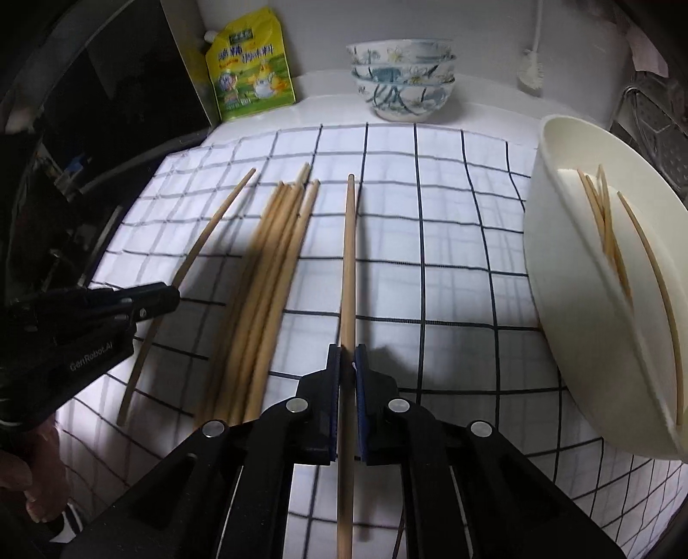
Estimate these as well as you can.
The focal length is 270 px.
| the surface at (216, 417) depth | 13.0 centimeters |
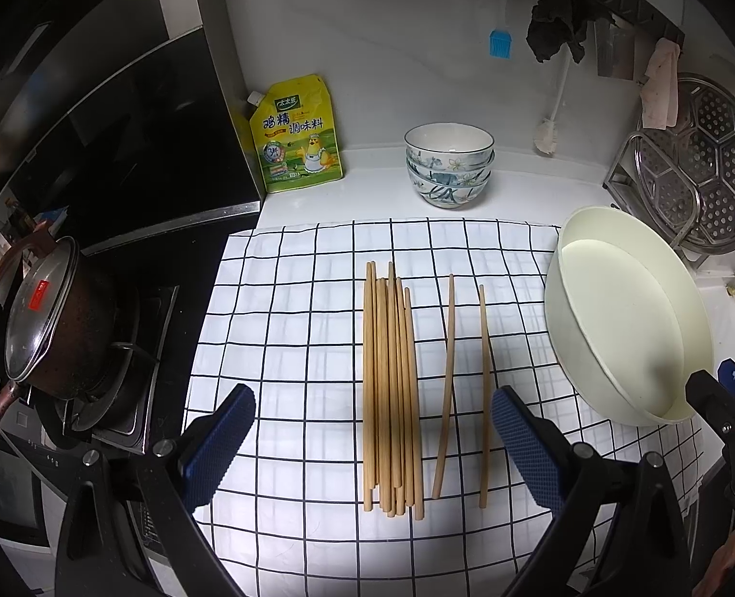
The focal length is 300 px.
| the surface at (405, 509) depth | 20.9 centimeters |
